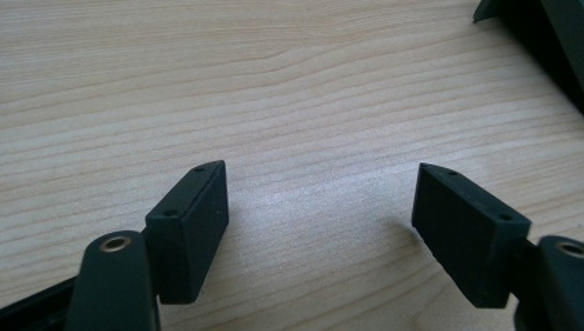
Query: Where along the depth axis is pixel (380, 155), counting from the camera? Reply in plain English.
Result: From where the picture was taken, pixel (380, 155) is about 4.9 in away.
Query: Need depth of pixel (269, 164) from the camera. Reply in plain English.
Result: Measured from the camera, pixel (269, 164) is 4.7 in away.
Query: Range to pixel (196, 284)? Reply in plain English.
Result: From the lens, pixel (196, 284) is about 2.7 in away.
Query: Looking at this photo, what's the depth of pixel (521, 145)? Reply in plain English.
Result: The depth at pixel (521, 145) is 5.1 in.
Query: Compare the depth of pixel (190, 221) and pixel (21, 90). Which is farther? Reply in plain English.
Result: Between pixel (190, 221) and pixel (21, 90), the object deeper in the scene is pixel (21, 90).
